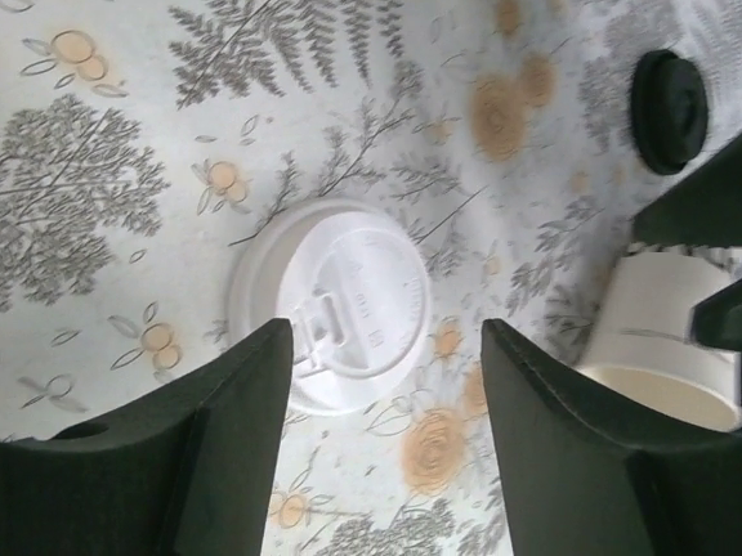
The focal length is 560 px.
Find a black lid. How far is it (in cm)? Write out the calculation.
Position in the image: (669, 104)
Endpoints: (669, 50), (669, 174)
Span in pixels = 174 - 50 = 124 px
Real span: about 8.6 cm
Depth = focal length * real span / span in pixels = 560 * 8.6 / 124 = 38.8 cm
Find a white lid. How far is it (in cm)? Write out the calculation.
Position in the image: (331, 273)
Endpoints: (267, 228), (402, 378)
Span in pixels = sqrt((402 - 267)^2 + (378 - 228)^2) = 202 px
Real span: about 8.4 cm
Depth = focal length * real span / span in pixels = 560 * 8.4 / 202 = 23.3 cm
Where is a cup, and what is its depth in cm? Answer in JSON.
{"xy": [646, 362], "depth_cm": 28.9}
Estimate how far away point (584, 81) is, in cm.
34.1
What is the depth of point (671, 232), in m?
0.252
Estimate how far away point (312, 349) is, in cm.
20.5
